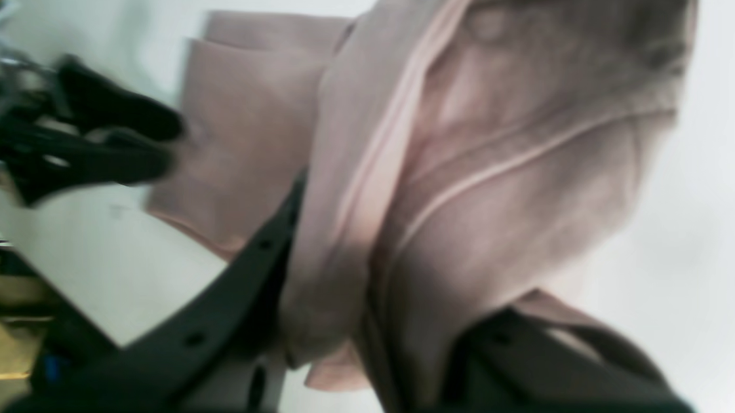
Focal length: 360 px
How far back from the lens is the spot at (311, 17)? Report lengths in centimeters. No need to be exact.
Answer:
The camera is 29 cm from the spot at (311, 17).
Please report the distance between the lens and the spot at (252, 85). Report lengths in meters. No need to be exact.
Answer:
Approximately 0.29 m.
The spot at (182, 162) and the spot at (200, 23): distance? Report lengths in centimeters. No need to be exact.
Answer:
About 13 cm apart.
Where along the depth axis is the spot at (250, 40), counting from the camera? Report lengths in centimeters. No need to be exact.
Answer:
30 cm from the camera.
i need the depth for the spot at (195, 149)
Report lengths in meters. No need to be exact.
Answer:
That's 0.30 m.
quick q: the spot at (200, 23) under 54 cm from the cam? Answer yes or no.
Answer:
Yes
